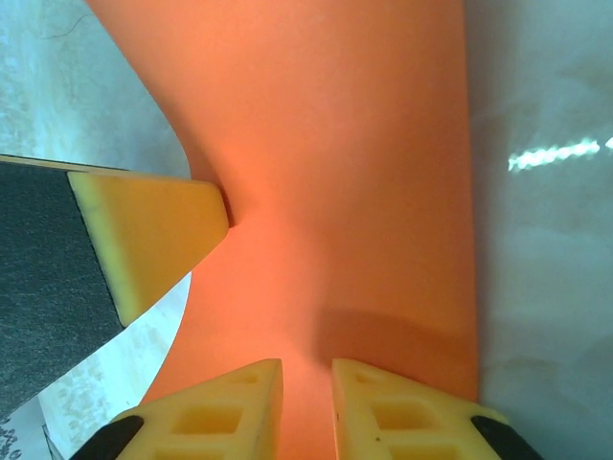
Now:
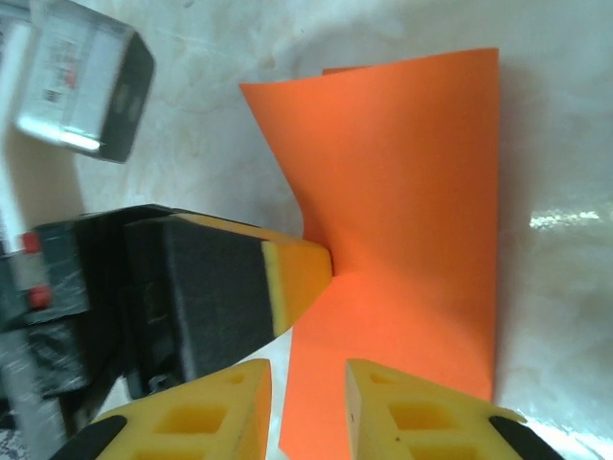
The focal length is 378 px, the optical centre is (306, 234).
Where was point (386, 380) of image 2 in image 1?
on the gripper
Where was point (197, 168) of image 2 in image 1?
[76, 113]
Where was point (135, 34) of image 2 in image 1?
moved
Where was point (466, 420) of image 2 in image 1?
on the gripper
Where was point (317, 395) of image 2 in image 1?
hidden
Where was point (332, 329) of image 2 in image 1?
[246, 310]
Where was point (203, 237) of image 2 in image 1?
out of view
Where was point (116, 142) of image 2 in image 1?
moved
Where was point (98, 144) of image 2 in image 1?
moved
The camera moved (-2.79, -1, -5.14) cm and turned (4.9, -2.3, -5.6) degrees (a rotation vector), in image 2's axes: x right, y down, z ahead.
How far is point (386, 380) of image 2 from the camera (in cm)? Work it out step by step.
In image 1: it moves with the camera, so can't triangulate
Estimated depth ≈ 7.8 cm
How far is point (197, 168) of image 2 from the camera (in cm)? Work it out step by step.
In image 1: (76, 113)
Lens distortion: small
With the camera's turn undone = (76, 113) rotated by (-4.9, 2.3, 5.6) degrees = (112, 130)
Disparity in x = 112 − 197 = -85 px
Pixels from centre = 112 − 306 = -194 px
Depth = (focal length × move right − pixels from centre × move ahead) ÷ disparity = (378 × (-2.79) − (-194) × (-5.14)) ÷ (-85) = (-1054.62 − 997.16) ÷ (-85) = -2051.78 ÷ (-85) = 24.1 cm
